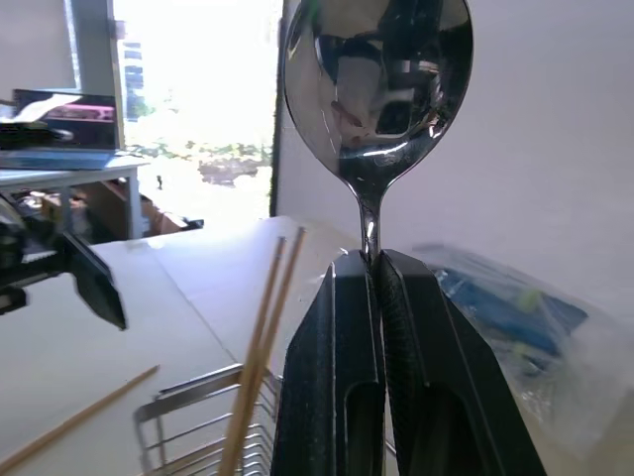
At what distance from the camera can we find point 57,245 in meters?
0.235

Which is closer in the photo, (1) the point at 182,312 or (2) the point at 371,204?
(2) the point at 371,204

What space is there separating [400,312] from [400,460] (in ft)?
0.085

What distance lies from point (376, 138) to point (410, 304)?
0.175ft

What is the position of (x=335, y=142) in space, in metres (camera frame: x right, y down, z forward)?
(0.006, -0.026, 0.107)

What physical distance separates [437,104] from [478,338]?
6.6 centimetres

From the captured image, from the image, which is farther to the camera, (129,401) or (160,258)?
(160,258)

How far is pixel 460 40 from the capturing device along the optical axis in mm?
101

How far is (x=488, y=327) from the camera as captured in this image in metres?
0.488

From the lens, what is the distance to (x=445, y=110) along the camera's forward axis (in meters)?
0.106

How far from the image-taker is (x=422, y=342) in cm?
6.4

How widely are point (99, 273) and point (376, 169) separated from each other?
192mm

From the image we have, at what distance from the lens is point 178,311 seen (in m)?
0.577

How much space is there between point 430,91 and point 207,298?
1.847 ft

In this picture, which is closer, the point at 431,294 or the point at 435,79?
the point at 431,294

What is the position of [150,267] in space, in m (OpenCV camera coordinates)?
(-0.289, 0.052, 0.693)

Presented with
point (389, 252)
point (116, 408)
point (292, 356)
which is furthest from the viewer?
point (116, 408)

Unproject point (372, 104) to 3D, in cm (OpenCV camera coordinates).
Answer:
(1.6, -3.6, 10.5)

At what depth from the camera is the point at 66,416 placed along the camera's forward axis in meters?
0.391

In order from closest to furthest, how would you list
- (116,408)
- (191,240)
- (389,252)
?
(389,252) < (116,408) < (191,240)

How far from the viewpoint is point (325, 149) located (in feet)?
0.353

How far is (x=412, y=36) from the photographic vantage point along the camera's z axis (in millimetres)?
101
